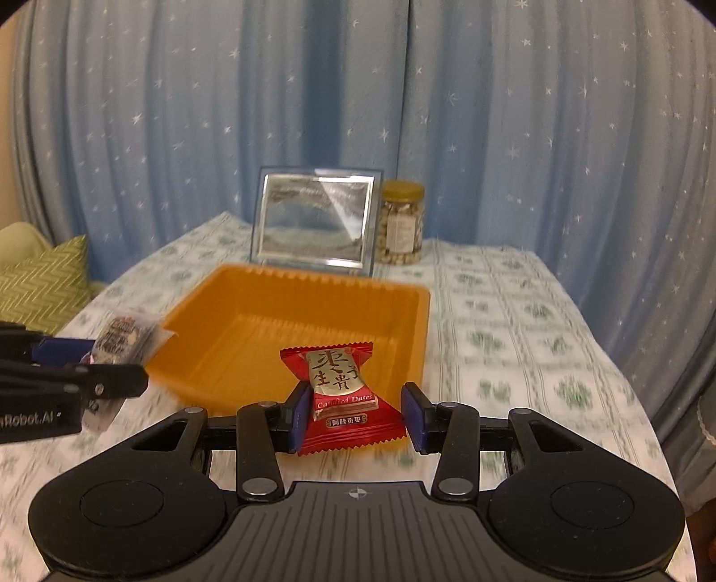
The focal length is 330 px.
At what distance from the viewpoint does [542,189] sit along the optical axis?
2.010ft

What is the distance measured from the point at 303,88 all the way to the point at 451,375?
26.11 inches

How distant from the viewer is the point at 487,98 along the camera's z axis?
572mm

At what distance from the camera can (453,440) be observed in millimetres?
74

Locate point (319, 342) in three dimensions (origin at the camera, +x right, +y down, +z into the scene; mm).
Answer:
(-44, 38, 393)

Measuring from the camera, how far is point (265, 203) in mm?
535

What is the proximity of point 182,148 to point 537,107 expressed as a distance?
84.7cm

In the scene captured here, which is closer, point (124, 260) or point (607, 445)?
point (607, 445)

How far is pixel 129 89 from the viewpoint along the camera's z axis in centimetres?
60.1

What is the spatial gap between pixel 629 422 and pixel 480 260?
1.370ft

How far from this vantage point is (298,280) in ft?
1.294

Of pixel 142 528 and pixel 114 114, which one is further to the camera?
pixel 114 114

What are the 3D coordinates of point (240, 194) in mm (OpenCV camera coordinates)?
(-287, -283, 755)

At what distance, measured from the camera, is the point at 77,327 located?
393 millimetres

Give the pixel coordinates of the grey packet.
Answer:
[118, 343]

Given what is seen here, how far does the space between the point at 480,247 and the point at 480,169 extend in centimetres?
18.0

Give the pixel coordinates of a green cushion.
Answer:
(44, 281)

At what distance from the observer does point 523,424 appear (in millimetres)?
78

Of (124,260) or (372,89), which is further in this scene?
(124,260)
